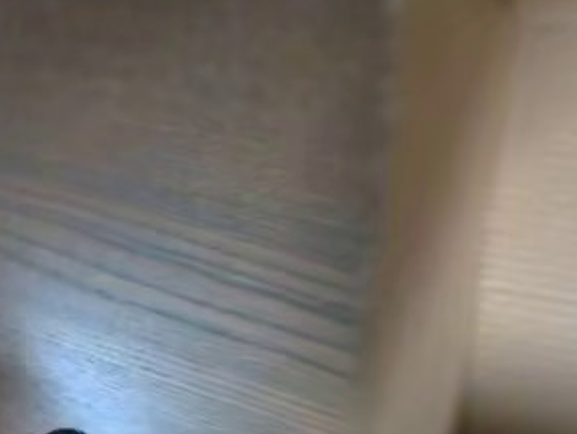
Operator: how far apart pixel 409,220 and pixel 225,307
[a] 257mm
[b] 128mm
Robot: b
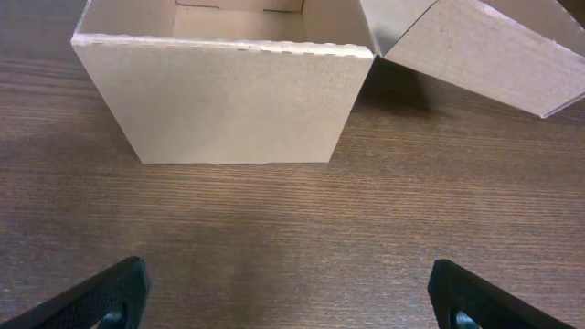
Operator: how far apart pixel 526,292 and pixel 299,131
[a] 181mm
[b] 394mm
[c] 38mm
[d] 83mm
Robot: a
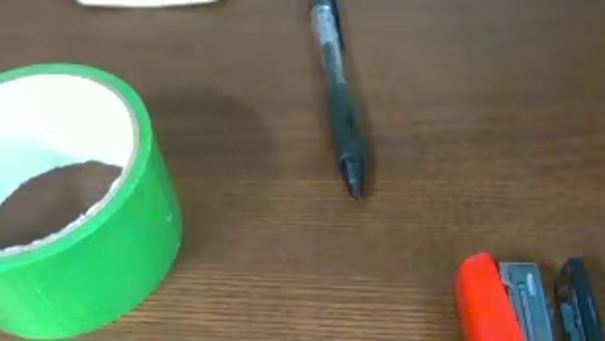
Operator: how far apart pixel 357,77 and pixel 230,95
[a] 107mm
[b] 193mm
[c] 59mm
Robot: c
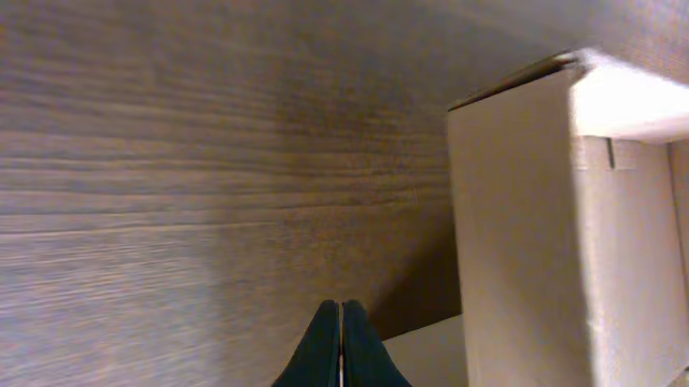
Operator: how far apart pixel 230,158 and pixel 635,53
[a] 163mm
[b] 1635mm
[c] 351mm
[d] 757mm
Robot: c
